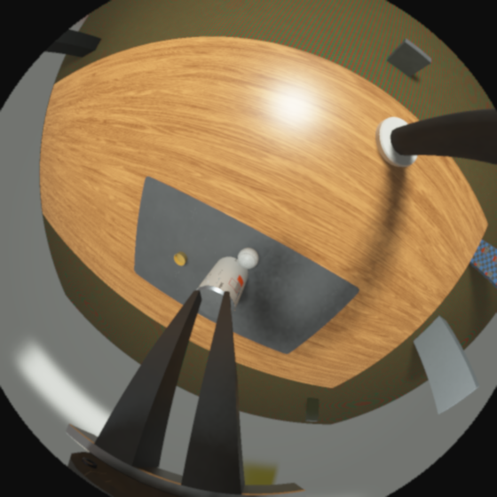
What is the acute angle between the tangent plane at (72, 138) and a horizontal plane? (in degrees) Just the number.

0

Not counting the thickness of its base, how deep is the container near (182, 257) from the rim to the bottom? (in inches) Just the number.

0.4

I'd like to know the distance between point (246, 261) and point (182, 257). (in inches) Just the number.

6.6

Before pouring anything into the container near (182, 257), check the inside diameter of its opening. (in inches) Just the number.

1.1

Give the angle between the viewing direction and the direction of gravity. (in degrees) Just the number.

28

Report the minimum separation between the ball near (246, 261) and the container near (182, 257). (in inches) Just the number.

5.2

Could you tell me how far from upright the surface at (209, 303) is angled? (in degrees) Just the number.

90

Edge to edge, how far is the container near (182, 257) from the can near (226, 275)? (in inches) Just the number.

2.8

